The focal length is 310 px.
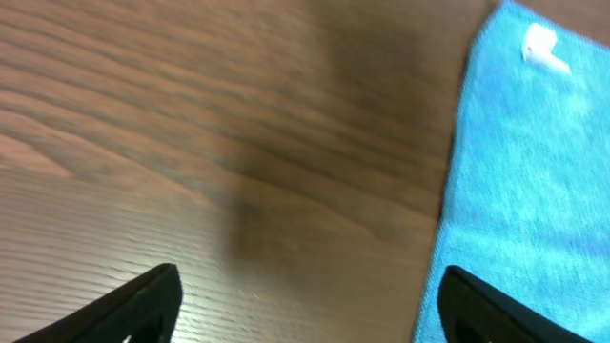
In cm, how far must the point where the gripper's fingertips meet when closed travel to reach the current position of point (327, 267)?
7.8

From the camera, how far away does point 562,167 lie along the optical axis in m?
0.198

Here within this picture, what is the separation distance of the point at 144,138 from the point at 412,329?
180mm

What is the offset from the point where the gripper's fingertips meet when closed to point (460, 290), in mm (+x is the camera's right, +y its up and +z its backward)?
(42, 2, 13)

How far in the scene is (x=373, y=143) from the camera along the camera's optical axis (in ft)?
0.595

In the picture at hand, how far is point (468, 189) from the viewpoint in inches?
7.38

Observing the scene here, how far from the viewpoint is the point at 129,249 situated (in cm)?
15.6

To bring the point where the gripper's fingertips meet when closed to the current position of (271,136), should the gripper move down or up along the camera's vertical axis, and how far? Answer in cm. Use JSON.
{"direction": "up", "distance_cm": 5.3}

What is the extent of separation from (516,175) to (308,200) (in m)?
0.133

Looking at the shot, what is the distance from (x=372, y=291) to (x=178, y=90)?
15.3cm

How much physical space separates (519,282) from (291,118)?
169 mm

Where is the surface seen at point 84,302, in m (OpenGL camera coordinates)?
(-0.110, -0.064, -0.150)

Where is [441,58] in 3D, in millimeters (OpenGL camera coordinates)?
(85, 72, -194)

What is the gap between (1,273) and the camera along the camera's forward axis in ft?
0.479

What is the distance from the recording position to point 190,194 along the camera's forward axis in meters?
0.163

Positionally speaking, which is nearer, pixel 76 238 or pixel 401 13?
pixel 76 238

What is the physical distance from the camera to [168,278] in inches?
3.48

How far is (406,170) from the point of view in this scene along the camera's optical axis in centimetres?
18.3

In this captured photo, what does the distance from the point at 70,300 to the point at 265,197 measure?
107mm

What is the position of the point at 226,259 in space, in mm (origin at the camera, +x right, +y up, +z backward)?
(-43, -46, -163)

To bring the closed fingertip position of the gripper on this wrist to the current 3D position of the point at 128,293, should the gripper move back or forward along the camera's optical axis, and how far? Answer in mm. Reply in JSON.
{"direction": "back", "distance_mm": 24}

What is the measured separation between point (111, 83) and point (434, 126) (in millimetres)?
184

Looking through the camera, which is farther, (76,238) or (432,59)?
(432,59)

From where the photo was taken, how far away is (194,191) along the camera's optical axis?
0.163 m
